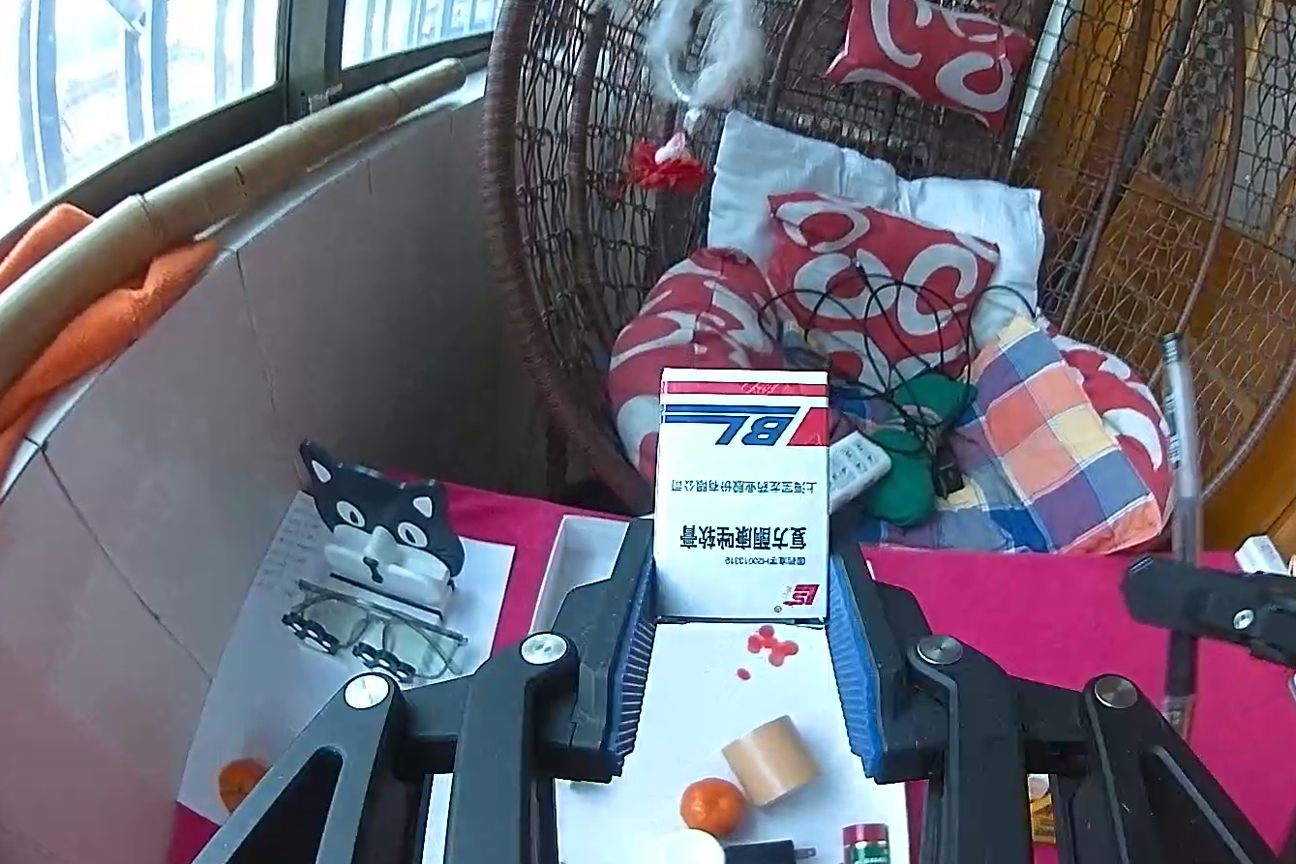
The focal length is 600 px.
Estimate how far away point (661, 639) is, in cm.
41.4
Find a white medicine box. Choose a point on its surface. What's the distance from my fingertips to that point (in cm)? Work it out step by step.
Where the fingertips would meet: pixel (737, 551), depth ≈ 13.1 cm
White medicine box: pixel (745, 481), depth ≈ 10.7 cm
Forward = object depth − fingertip depth = 10.7 − 13.1 = -2.4 cm
Right of the fingertips ≈ 0.2 cm
Down from the fingertips ≈ -1.9 cm
Straight-line distance = √(forward² + right² + down²) = √((-2.4)² + 0.2² + (-1.9)²) = 3.1 cm
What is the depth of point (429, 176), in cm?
55.5
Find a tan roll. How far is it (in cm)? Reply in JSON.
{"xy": [771, 759], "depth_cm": 31.9}
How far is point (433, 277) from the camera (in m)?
0.61
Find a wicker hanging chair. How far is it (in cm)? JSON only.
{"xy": [1077, 6], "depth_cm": 76.8}
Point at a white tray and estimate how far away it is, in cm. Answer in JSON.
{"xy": [716, 694], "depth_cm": 39.0}
